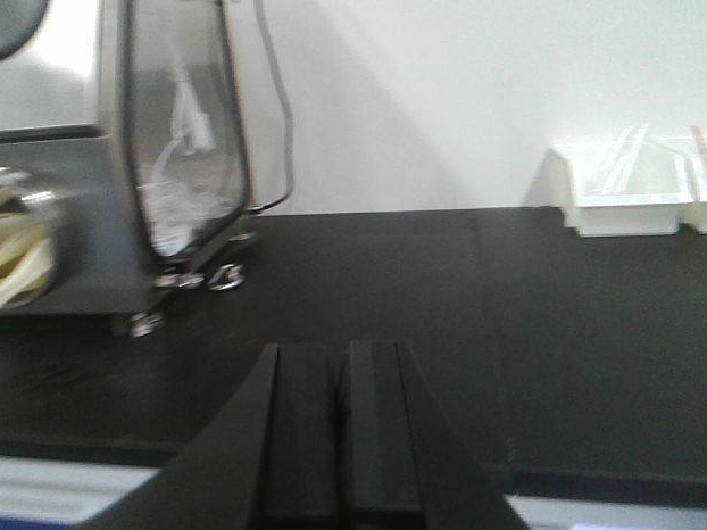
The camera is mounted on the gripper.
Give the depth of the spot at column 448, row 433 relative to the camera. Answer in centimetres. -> From the viewpoint of this photo, the spot at column 448, row 433 is 8.8 cm away.
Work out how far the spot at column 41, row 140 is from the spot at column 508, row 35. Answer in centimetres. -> The spot at column 41, row 140 and the spot at column 508, row 35 sit about 75.9 cm from each other.
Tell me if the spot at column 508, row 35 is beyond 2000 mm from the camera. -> no
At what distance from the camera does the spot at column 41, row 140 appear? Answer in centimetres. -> Relative to the camera, the spot at column 41, row 140 sits at a depth of 56.3 cm.
